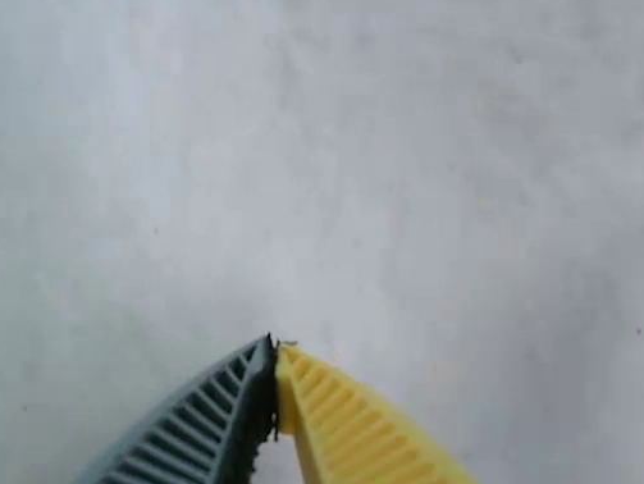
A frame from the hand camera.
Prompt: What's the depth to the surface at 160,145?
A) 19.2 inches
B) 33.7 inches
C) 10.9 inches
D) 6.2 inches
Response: D

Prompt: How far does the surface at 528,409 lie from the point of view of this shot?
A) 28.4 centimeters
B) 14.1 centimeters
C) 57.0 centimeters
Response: B

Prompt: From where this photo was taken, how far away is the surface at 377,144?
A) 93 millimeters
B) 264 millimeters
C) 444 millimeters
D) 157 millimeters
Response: D

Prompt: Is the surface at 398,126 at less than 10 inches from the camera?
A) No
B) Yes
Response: B

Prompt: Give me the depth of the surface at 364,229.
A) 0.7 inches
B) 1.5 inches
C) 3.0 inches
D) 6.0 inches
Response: D

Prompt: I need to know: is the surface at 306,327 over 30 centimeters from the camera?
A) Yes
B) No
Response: B

